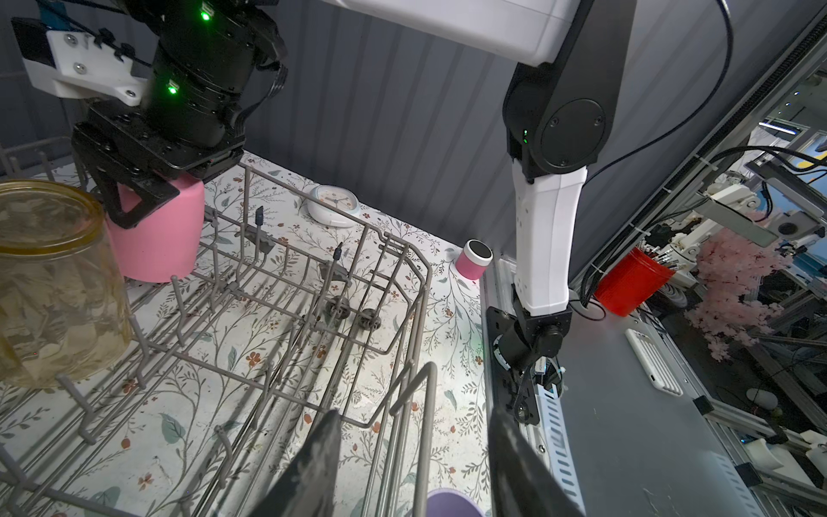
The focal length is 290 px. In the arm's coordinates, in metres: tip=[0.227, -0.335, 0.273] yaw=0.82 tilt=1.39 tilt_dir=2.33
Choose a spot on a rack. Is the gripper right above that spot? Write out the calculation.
Rack: pixel (285, 286)
Spot straight below the gripper: below the picture
Gap right in the picture ~ -0.113 m
Gap up in the picture ~ 0.282 m
Picture right, in the arm's axes = (cos(yaw), sin(yaw)) = (cos(0.82), sin(0.82)) = (0.682, 0.731)
Picture up, in the arm's axes = (-sin(yaw), cos(yaw)) = (-0.731, 0.682)
Move = gap right * picture right + gap up * picture up = -0.113 * (0.682, 0.731) + 0.282 * (-0.731, 0.682) = (-0.283, 0.110) m
New position = tip + move = (0.227, -0.335) + (-0.283, 0.110) = (-0.056, -0.225) m
Distance to move = sqrt((-0.283)**2 + 0.110**2) = 0.304 m
Lined up (within 0.02 m)? 0.304 >= 0.02, so no
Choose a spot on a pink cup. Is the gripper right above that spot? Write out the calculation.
Pink cup: pixel (156, 248)
Spot straight below the gripper: below the picture
Gap right in the picture ~ -0.215 m
Gap up in the picture ~ 0.194 m
Picture right, in the arm's axes = (cos(yaw), sin(yaw)) = (cos(0.82), sin(0.82)) = (0.682, 0.731)
Picture up, in the arm's axes = (-sin(yaw), cos(yaw)) = (-0.731, 0.682)
Move = gap right * picture right + gap up * picture up = -0.215 * (0.682, 0.731) + 0.194 * (-0.731, 0.682) = (-0.288, -0.025) m
New position = tip + move = (0.227, -0.335) + (-0.288, -0.025) = (-0.061, -0.360) m
Distance to move = sqrt((-0.288)**2 + (-0.025)**2) = 0.289 m
Lined up (within 0.02 m)? 0.289 >= 0.02, so no
